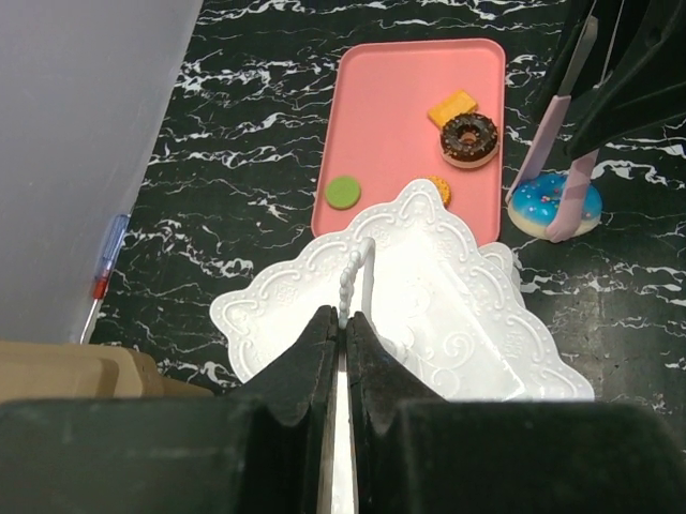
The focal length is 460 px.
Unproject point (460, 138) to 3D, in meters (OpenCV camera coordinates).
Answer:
(0.141, -0.142, 0.555)

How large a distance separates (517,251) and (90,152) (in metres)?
0.548

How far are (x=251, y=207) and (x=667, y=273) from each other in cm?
48.4

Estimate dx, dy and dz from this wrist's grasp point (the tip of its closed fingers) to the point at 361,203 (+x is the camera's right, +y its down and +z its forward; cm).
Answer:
(2.4, -8.4, 42.3)

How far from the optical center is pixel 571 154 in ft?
0.963

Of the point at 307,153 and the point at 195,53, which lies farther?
the point at 195,53

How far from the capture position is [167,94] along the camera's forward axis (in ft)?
2.341

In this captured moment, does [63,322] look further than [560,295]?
Yes

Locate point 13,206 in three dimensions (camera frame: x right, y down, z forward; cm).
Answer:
(-36.9, -5.7, 51.8)

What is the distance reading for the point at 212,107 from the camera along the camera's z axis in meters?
0.686

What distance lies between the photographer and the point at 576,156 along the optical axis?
295 mm

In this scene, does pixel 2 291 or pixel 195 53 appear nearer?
pixel 2 291

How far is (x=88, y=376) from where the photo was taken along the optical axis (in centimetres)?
33.8

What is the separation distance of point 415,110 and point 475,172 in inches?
4.74

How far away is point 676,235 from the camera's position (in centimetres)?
48.3

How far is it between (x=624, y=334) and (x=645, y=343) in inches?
0.81

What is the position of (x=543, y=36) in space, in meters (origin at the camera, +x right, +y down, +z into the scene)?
(0.265, -0.290, 0.605)

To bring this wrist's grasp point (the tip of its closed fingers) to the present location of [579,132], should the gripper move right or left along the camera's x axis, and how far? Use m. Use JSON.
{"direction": "right", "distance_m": 0.147}

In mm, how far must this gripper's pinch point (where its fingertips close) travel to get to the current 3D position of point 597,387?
407

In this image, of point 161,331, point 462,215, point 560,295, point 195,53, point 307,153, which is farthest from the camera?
point 195,53

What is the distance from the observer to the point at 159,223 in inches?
24.94

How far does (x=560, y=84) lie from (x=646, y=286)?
276mm

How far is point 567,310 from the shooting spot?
1.578 ft

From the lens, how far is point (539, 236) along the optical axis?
0.345 meters

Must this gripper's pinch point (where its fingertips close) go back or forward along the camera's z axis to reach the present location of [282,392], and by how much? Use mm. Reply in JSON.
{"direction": "back", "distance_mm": 68}

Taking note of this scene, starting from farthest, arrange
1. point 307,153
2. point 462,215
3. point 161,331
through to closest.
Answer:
point 307,153
point 161,331
point 462,215

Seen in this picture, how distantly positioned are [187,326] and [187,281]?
5.9cm
